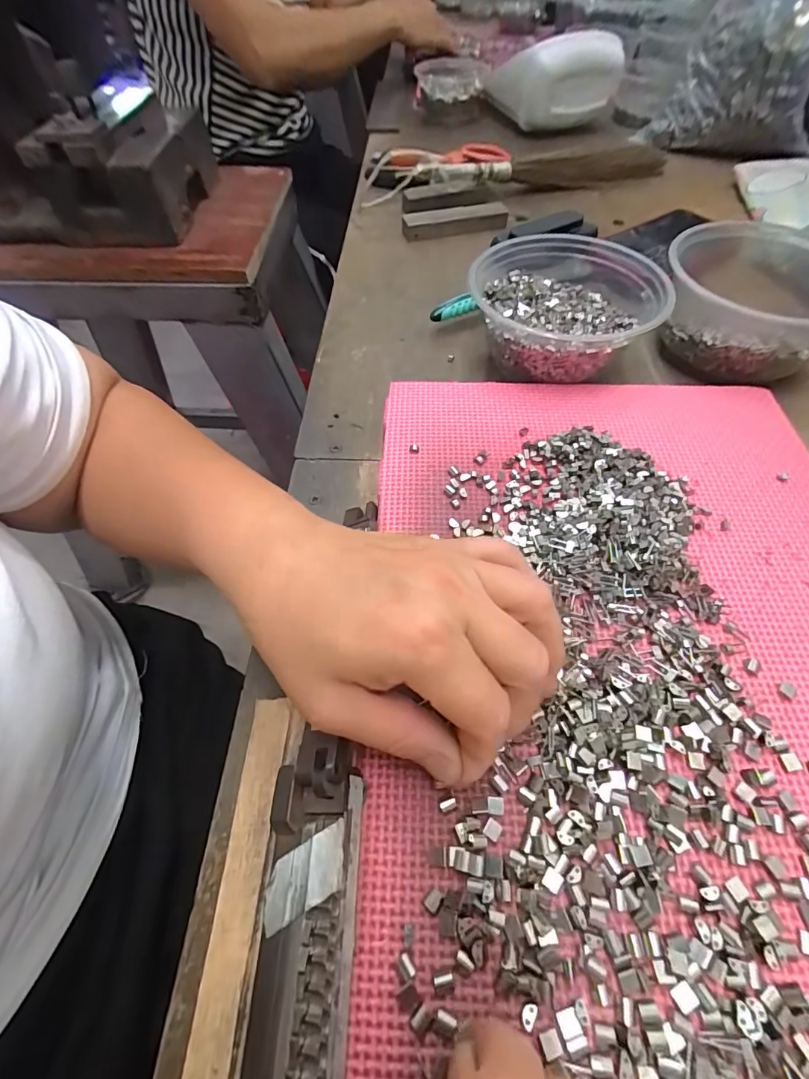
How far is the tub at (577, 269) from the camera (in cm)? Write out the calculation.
Edges: (471, 295), (676, 296)
Real size ≈ 15.1 cm
Size in the image = √((676 − 471)² + (296 − 295)²) = 205 px
Focal length ≈ 460 px
Distance = focal length × real size ÷ size in the image = 460 × 15.1 ÷ 205 = 33.9 cm
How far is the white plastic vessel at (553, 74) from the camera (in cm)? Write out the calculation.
Edges: (490, 102), (623, 43)
Real size ≈ 20.2 cm
Size in the image = √((623 − 490)² + (102 − 43)²) = 145 px
Distance = focal length × real size ÷ size in the image = 460 × 20.2 ÷ 145 = 64.1 cm
